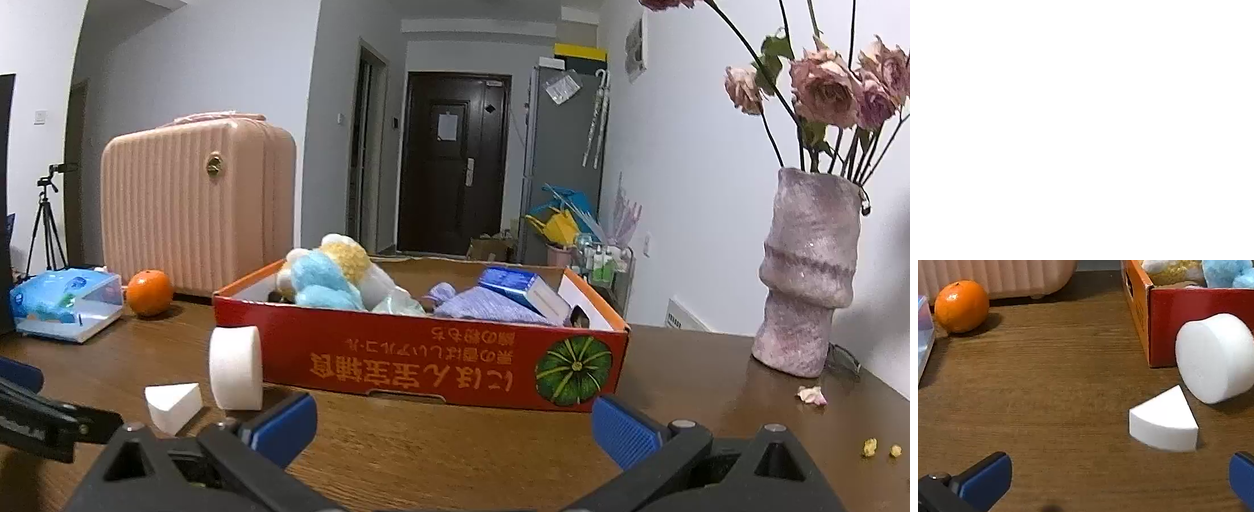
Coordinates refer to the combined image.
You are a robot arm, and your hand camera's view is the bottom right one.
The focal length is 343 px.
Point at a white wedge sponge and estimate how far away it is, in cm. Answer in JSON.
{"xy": [1163, 420], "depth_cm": 19.8}
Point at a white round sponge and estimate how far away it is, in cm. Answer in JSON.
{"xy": [1217, 357], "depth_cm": 21.0}
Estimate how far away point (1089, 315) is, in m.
0.375
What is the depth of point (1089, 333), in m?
0.338
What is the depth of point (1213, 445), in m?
0.207
